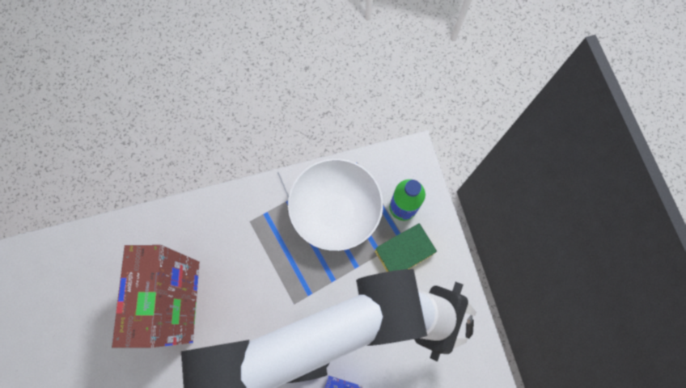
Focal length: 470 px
* **range to the bowl at <335, 204>:** 102.2 centimeters
* **depth of the bottle at <407, 200>:** 89.8 centimeters
* **straight-line distance the box at <155, 297> to the bowl at <335, 204>:** 41.1 centimeters
